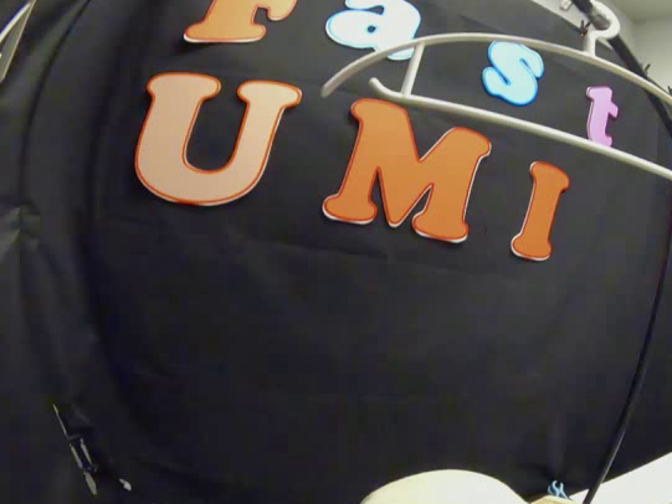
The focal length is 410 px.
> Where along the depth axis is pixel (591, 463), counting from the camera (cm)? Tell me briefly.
Along the camera's viewing axis, pixel (591, 463) is 99.4 cm out.
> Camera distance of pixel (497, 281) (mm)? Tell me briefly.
Relative to the camera, pixel (497, 281) sits at a depth of 882 mm.
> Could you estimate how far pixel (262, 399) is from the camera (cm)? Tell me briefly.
Pixel (262, 399) appears at a camera distance of 80.5 cm.
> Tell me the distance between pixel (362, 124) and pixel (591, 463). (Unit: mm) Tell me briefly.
A string stretched from pixel (362, 124) to pixel (591, 463) would measure 1433 mm.
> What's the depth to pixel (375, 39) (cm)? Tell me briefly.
The camera sees pixel (375, 39) at a depth of 79.7 cm.
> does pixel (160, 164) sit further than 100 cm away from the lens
no
